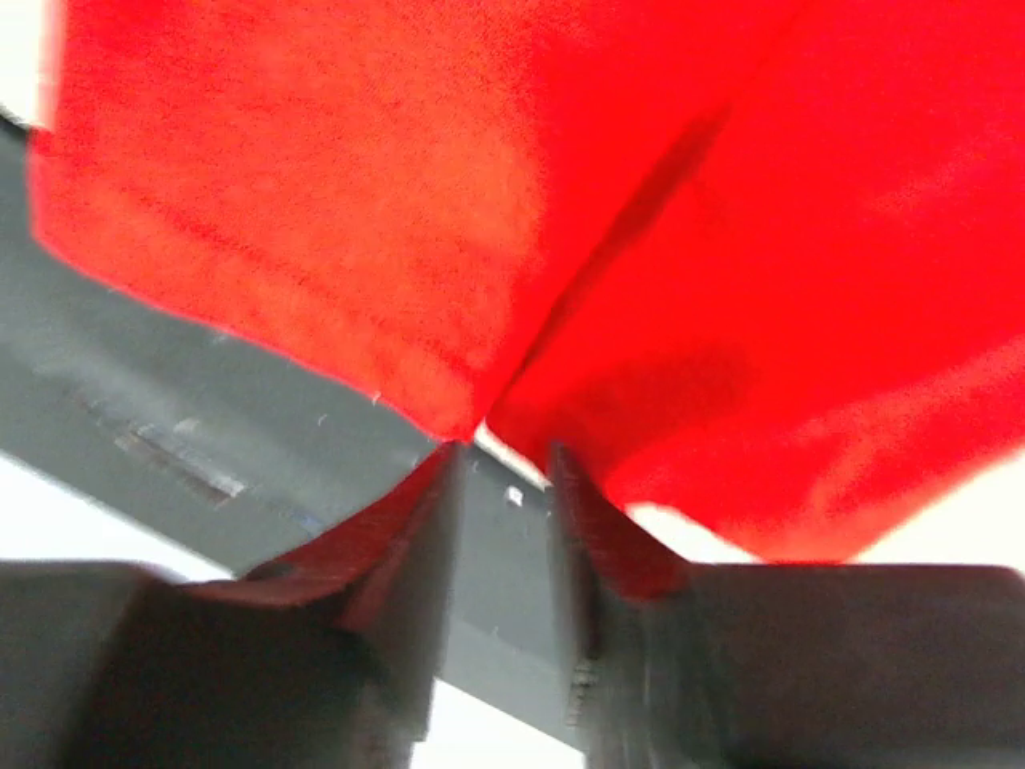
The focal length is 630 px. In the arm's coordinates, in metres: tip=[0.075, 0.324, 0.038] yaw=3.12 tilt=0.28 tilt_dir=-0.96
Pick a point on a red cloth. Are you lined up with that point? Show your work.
Red cloth: pixel (702, 244)
Going straight down, the gripper lands at: (513, 425)
Error right in the picture: about 0.039 m
Error up in the picture: about 0.051 m
Picture right, in the arm's axes = (cos(yaw), sin(yaw)) = (cos(3.12), sin(3.12)) = (-1.000, 0.022)
Picture up, in the arm's axes = (-sin(yaw), cos(yaw)) = (-0.022, -1.000)
Move = error right * picture right + error up * picture up = 0.039 * (-1.000, 0.022) + 0.051 * (-0.022, -1.000) = (-0.040, -0.050) m
Goal = tip + move = (0.075, 0.324) + (-0.040, -0.050) = (0.035, 0.274) m
Distance to move = sqrt((-0.040)^2 + (-0.050)^2) = 0.064 m
Lined up (within 0.02 m)? 0.064 >= 0.02, so no
